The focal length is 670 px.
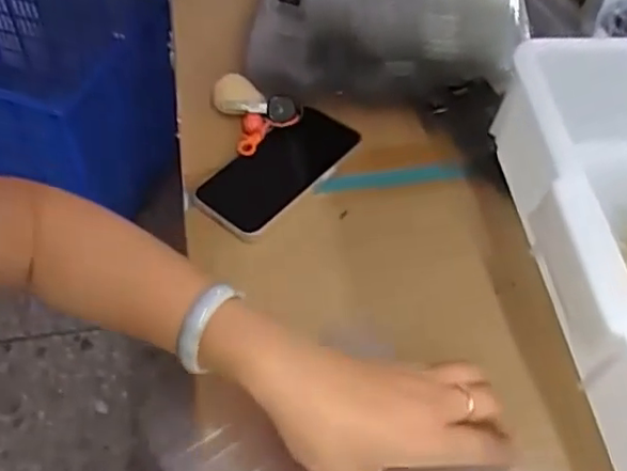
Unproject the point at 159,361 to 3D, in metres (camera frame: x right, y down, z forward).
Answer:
(-0.287, 0.234, 1.240)

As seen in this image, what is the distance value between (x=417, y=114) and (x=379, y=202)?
9.1 centimetres

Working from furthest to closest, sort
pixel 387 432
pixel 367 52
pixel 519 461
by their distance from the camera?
pixel 367 52, pixel 519 461, pixel 387 432

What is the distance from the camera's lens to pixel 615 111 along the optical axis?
1.754ft

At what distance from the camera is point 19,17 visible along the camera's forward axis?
1.584 m

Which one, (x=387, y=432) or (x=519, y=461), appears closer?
(x=387, y=432)

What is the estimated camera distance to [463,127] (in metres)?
0.571

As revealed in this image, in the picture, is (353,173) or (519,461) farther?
(353,173)

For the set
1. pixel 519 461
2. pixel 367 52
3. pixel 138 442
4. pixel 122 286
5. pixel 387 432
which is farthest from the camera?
pixel 138 442

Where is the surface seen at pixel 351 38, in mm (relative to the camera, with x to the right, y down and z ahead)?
(31, -161, 537)

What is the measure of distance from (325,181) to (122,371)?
838mm

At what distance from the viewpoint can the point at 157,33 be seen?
1.353m

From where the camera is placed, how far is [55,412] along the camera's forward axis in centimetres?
122.4

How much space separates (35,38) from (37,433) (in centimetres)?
95.0

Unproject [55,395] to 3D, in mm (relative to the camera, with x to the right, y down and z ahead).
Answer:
(-482, 298, 1236)

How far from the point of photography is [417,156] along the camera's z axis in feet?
1.915

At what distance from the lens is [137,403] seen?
1.221 metres

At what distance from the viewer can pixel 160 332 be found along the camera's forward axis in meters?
0.413

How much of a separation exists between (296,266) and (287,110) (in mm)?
142

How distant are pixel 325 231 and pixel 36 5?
1.316 metres

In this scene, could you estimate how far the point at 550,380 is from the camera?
1.603 ft

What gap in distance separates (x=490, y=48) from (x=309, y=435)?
313mm

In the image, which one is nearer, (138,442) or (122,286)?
(122,286)
